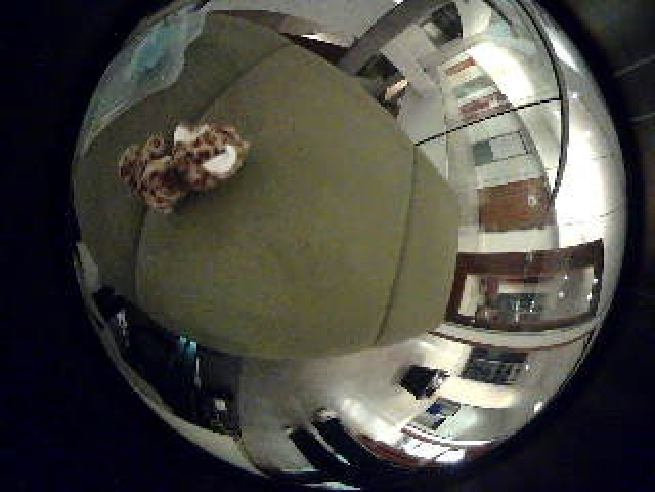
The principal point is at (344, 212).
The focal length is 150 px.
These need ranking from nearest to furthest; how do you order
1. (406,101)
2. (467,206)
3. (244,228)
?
(244,228)
(467,206)
(406,101)

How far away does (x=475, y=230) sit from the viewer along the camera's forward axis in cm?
157.0

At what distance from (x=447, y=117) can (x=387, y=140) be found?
362.5cm

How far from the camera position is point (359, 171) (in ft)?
1.159

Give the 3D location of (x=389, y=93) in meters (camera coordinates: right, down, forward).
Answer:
(1.476, -4.076, 4.423)

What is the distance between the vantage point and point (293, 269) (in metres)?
0.244

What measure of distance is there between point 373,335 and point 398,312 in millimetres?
107

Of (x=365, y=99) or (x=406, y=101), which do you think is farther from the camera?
(x=406, y=101)

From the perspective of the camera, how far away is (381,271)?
36.8 centimetres

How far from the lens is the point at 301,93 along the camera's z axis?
0.916 feet

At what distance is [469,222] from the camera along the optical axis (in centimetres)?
166.0

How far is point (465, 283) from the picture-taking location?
129.3 cm

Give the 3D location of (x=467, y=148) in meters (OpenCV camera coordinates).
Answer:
(2.217, -1.137, 2.242)

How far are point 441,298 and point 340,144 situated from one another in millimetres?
777

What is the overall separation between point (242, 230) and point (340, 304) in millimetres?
237

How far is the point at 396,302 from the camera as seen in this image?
15.47 inches

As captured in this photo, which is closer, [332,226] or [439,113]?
[332,226]

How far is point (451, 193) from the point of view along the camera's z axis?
0.749m

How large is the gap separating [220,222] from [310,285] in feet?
0.605

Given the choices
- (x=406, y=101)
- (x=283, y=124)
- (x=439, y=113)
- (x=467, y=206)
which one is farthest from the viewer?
(x=406, y=101)

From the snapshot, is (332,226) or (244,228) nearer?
(244,228)

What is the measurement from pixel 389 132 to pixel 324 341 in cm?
59.0

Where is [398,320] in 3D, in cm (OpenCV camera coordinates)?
(15.6, 34.2, 39.7)
